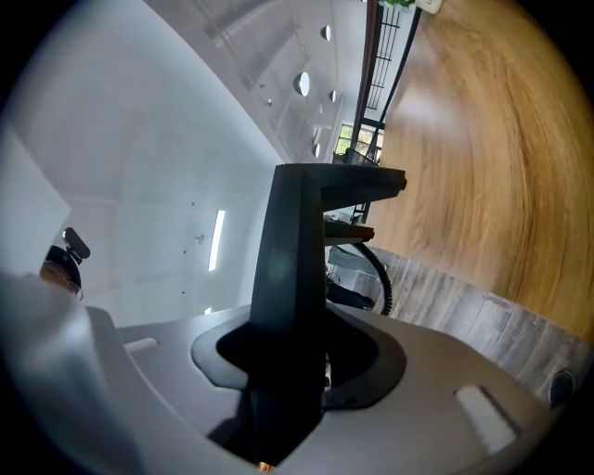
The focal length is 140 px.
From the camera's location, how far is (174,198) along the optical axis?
216.4cm

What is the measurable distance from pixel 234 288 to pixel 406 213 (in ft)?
14.892

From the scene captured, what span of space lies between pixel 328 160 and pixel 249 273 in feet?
15.859

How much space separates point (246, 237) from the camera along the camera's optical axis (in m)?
3.782

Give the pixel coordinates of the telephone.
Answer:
(291, 242)

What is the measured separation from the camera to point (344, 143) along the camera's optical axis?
4.607 meters

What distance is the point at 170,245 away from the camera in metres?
2.346

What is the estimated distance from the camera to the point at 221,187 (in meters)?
2.901

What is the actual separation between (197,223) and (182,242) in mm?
545

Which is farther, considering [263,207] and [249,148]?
[263,207]

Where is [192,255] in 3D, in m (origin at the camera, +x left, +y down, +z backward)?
(2.481, 0.407, -2.817)

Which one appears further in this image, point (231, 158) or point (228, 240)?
point (228, 240)

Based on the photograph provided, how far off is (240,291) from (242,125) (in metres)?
4.254

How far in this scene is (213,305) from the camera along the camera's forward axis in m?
3.523

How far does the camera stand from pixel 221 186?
2888 mm

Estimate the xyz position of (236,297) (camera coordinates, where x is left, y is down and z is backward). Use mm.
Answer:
(2009, 1908, -4107)

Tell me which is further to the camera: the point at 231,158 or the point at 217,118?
the point at 231,158

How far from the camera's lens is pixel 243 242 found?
376.0cm
